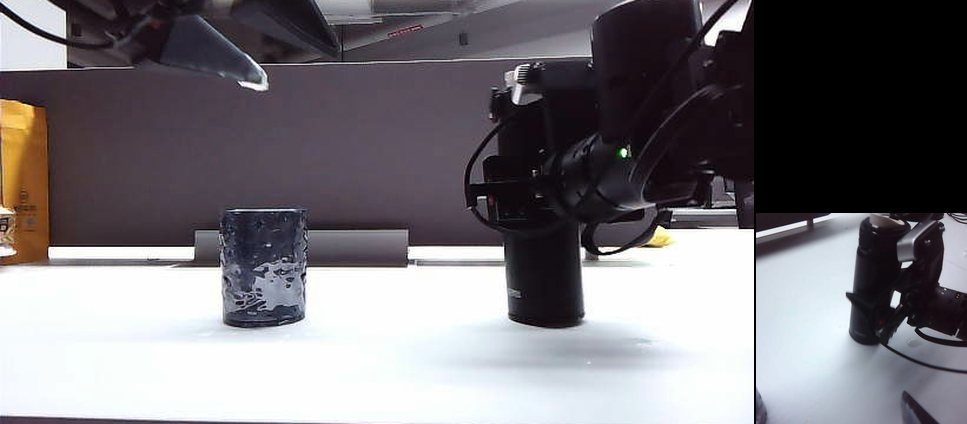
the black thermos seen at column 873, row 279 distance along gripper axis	18.8 centimeters
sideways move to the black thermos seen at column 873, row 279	right by 4.9 centimeters
